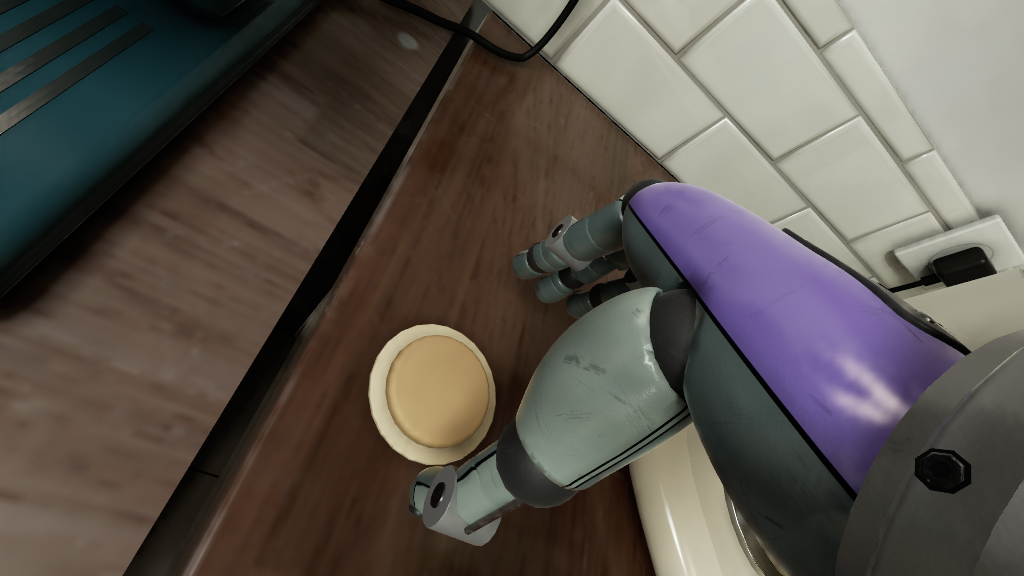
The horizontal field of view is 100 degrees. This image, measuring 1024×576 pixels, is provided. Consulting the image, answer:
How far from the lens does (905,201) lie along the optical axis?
0.437 m

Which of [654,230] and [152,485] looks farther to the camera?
[152,485]

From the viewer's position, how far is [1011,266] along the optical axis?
0.455m

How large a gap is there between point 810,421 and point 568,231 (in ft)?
0.368

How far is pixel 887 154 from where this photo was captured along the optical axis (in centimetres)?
40.4

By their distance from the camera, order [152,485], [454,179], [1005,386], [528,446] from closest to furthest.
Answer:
[1005,386], [528,446], [152,485], [454,179]

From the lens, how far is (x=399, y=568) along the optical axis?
0.177m

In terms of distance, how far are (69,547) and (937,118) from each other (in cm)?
59.6

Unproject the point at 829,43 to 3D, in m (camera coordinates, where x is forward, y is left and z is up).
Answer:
(0.344, -0.251, 0.193)

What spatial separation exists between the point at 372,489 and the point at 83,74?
18.5 cm

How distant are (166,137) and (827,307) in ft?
0.730

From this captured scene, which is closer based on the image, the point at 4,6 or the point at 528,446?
the point at 528,446

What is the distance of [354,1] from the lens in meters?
0.280

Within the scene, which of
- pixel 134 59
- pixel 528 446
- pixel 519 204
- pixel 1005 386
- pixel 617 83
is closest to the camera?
pixel 1005 386

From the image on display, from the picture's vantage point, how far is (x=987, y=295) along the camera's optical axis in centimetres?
18.6

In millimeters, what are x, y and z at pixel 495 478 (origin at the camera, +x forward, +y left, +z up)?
(108, 4, -47)

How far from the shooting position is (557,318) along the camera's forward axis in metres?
0.284

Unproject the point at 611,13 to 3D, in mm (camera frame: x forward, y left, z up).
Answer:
(357, -82, 225)

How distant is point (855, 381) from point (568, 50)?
0.403m

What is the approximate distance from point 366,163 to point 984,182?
55.2 cm

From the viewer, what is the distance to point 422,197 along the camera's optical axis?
0.834 feet

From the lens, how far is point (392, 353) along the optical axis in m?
0.205
